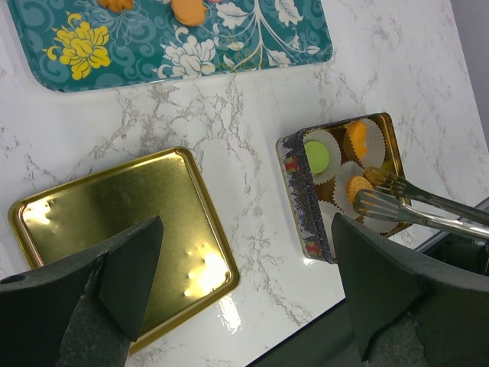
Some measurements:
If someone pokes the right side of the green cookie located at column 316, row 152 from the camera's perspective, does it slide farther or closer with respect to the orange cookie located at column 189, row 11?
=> closer
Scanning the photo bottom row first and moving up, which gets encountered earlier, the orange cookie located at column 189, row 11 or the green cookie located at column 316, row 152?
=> the green cookie
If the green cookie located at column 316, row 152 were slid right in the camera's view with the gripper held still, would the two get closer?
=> no
